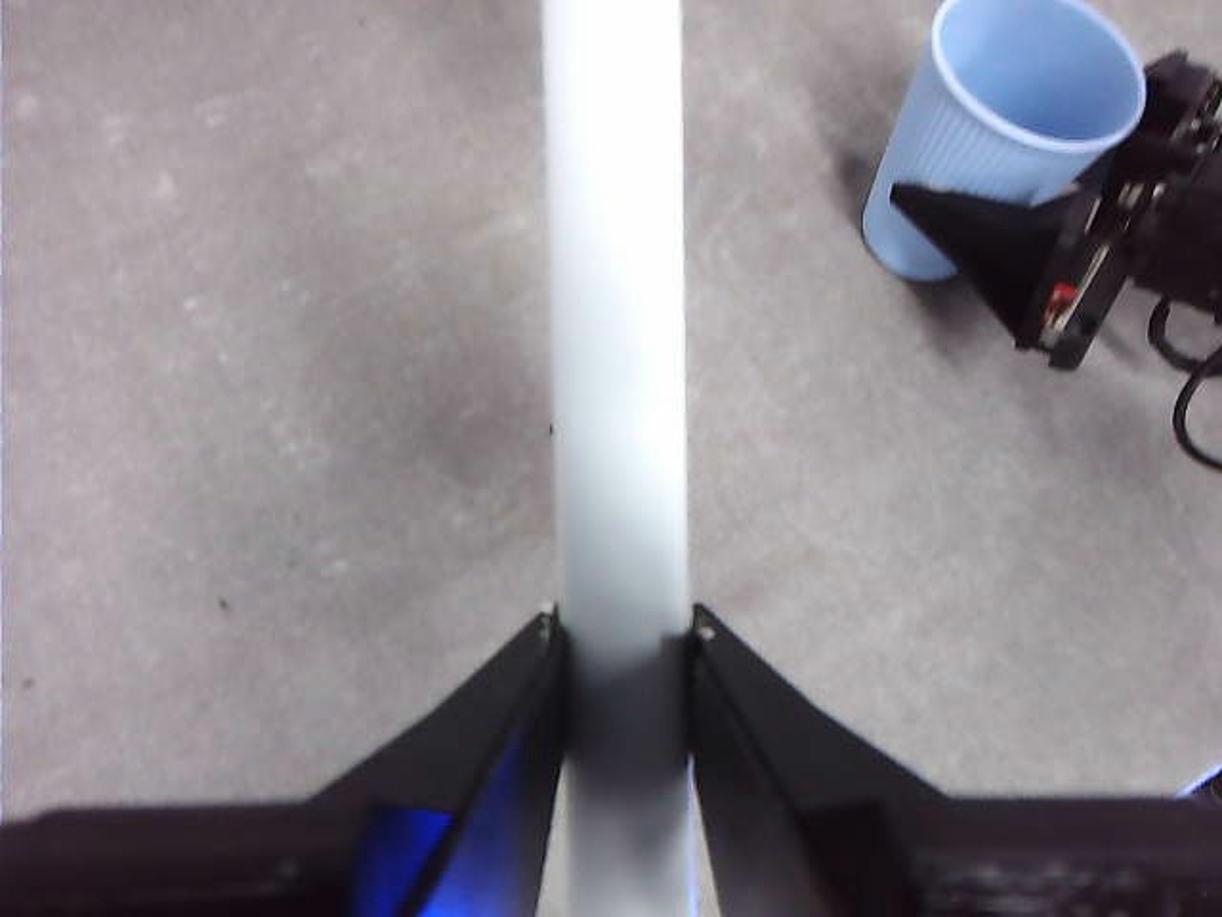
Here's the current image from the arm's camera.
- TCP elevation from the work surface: 21.9 cm
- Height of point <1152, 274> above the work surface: 8.4 cm
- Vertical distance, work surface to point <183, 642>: 0.0 cm
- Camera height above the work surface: 35.2 cm
